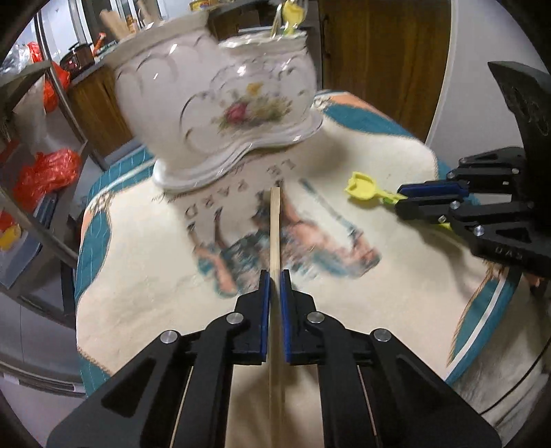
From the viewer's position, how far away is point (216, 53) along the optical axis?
4.26 inches

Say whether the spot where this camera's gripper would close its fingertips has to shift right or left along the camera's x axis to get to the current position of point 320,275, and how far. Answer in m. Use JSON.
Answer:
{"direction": "right", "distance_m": 0.031}

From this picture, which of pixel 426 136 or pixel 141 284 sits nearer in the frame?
pixel 141 284

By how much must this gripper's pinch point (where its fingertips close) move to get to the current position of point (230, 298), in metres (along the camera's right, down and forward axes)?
(-0.027, 0.012, 0.000)

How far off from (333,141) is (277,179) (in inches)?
3.32

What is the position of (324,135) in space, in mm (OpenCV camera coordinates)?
(58, -102, 220)

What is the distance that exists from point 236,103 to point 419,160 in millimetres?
193

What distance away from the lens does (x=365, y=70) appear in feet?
1.321

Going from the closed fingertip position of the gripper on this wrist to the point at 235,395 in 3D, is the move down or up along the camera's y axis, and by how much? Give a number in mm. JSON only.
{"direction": "down", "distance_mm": 65}

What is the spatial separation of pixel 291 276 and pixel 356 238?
0.054m

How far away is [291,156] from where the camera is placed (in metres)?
0.203

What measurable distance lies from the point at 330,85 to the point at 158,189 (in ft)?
2.035

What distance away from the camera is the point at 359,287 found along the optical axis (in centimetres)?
12.4

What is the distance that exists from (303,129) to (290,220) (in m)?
0.095

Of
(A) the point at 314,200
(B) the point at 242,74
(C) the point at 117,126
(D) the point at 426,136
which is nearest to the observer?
(B) the point at 242,74

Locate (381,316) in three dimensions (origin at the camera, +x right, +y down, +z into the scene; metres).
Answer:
(0.067, 0.056, 0.111)

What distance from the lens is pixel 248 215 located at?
6.57 inches

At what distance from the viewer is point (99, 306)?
12.9cm

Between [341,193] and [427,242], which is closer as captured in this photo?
[427,242]

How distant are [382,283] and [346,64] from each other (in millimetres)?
598

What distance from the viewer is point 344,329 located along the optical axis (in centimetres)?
7.0

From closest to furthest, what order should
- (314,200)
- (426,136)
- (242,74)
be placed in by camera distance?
(242,74)
(314,200)
(426,136)

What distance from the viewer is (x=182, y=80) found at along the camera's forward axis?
0.102m

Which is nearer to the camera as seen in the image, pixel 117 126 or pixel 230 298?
pixel 230 298

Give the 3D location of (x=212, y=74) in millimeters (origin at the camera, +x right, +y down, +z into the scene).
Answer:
(-41, -102, 113)

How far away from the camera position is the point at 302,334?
0.243ft

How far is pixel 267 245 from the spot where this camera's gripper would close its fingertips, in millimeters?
28
